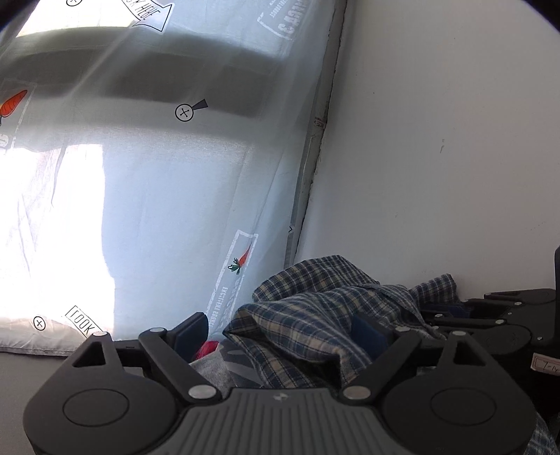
### what is distance of the translucent plastic sheet at [157, 193] to the camera
No need to be exact. Use a full sentence.
The camera is separated from the translucent plastic sheet at [157, 193] by 353 mm.

### Please report the distance between the lens and the surface at [443, 227]. No need to be exact. Use a full sentence.
The camera sees the surface at [443, 227] at a depth of 263 mm.

### Camera distance of the surface at [312, 97]? No need to be exact. Use a full sentence.
The range from the camera to the surface at [312, 97] is 401 mm.

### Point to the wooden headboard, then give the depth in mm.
I don't see any wooden headboard in this image.

### Looking at this photo, is the surface at [327, 88] or the white wall at [438, 140] farther from where the picture was taken? Use a full sentence.
Checking the surface at [327, 88] against the white wall at [438, 140], the farther from the camera turns out to be the surface at [327, 88].

